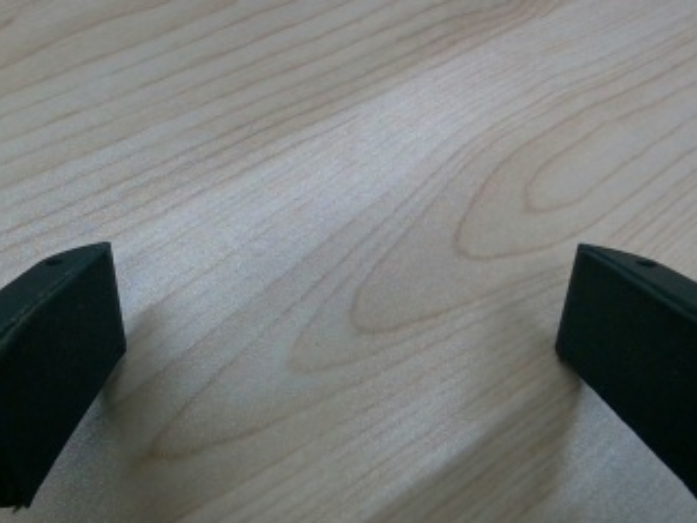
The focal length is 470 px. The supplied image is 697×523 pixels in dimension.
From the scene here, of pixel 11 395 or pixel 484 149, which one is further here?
pixel 484 149

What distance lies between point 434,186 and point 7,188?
0.12 m

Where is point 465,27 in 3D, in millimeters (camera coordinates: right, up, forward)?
(40, 82, 169)

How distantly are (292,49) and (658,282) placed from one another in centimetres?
12.6

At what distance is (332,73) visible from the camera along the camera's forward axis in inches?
5.98

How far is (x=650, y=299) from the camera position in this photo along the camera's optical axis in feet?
0.25

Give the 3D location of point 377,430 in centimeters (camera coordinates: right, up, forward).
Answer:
(0.6, -3.9, 10.9)

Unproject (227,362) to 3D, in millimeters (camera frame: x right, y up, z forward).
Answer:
(-29, -24, 111)

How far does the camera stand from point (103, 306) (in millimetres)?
85

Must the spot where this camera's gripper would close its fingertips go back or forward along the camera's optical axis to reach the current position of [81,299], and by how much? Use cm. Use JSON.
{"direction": "back", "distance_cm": 3.4}

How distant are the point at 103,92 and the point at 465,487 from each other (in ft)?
0.49

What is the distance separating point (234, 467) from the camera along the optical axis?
102mm

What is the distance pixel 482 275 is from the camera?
0.420 feet

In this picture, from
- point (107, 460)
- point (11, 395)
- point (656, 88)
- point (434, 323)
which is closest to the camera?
point (11, 395)

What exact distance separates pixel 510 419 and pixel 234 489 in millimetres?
65

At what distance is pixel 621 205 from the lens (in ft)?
0.47

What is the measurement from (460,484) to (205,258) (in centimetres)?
8.1

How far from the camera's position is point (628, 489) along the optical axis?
11.0cm

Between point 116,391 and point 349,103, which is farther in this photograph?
point 349,103

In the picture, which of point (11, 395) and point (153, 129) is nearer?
point (11, 395)

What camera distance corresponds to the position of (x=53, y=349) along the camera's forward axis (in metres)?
0.07

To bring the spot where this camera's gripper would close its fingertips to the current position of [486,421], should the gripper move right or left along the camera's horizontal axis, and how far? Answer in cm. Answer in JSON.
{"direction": "right", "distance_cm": 3.3}

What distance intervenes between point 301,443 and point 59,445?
0.166ft

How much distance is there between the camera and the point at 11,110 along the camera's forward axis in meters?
0.14

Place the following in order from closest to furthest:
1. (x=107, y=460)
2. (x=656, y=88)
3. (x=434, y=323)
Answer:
1. (x=107, y=460)
2. (x=434, y=323)
3. (x=656, y=88)

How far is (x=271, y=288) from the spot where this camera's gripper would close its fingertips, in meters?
0.02

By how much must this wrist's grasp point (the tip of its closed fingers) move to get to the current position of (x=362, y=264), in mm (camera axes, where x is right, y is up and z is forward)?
(5, 1, 14)
